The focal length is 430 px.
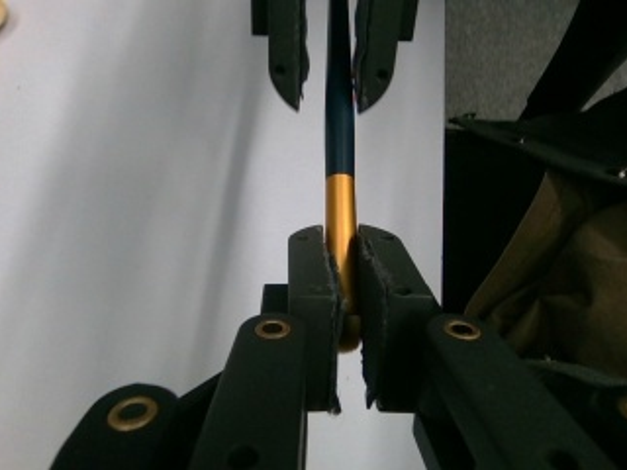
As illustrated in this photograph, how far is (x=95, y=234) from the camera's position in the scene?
8.10 inches

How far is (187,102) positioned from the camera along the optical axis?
0.23 meters

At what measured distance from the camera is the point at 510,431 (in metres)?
0.05

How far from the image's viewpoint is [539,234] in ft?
1.10

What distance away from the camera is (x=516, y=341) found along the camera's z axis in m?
0.31

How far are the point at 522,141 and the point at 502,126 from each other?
58 mm

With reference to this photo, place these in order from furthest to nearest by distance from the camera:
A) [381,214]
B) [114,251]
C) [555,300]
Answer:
[555,300] → [381,214] → [114,251]

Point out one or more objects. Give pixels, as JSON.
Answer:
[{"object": "brush", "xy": [339, 208]}]

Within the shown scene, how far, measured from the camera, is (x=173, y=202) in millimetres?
214

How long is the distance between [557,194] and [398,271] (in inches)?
12.29

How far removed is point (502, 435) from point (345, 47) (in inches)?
3.79

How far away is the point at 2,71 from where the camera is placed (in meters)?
0.22

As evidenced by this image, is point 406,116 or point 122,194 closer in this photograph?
point 122,194

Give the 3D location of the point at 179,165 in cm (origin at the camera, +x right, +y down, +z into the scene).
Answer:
(-7.0, -3.6, 22.0)

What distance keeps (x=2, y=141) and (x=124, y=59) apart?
0.08 m

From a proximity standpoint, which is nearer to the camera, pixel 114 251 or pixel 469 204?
pixel 114 251

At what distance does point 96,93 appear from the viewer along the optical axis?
0.743ft

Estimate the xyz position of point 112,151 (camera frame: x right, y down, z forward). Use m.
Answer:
(-0.105, -0.043, 0.219)
